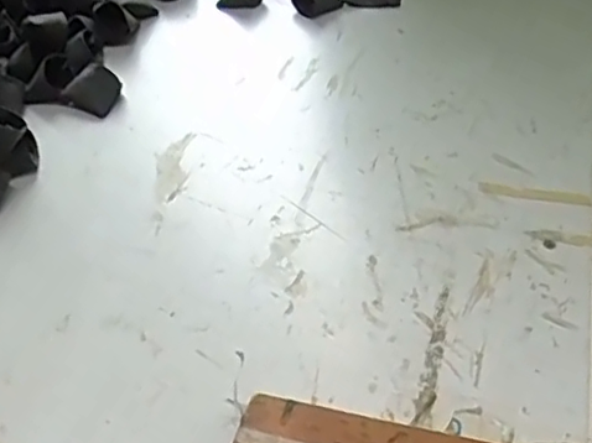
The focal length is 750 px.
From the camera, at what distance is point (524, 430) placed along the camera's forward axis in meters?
0.391

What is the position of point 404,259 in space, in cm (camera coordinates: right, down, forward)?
(7.0, 2.4, 48.2)

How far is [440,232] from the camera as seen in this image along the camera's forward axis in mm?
492

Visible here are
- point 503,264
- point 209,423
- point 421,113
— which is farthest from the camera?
point 421,113

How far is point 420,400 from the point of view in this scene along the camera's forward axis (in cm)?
40.8

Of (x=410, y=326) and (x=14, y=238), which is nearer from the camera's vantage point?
(x=410, y=326)

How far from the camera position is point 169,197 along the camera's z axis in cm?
53.8

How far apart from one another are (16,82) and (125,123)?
0.101 metres

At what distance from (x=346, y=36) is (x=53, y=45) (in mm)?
253

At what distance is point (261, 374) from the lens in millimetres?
429

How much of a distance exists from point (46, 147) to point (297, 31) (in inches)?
9.76

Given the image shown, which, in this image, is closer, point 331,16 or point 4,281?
point 4,281

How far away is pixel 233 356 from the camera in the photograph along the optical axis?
0.441 metres

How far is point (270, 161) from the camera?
55.8 centimetres

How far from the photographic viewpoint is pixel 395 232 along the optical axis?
19.65 inches

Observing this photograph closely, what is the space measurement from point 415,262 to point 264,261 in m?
0.098

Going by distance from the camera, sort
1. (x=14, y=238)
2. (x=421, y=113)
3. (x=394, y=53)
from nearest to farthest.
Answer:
(x=14, y=238) → (x=421, y=113) → (x=394, y=53)

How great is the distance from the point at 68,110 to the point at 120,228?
14.7 centimetres

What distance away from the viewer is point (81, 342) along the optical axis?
45.7cm

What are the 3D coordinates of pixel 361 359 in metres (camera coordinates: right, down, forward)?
(0.037, 0.079, 0.429)

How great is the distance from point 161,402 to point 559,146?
33.1 cm

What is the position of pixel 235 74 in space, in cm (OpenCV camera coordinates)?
(-5.2, -12.8, 65.2)

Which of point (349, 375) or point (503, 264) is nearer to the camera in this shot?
point (349, 375)
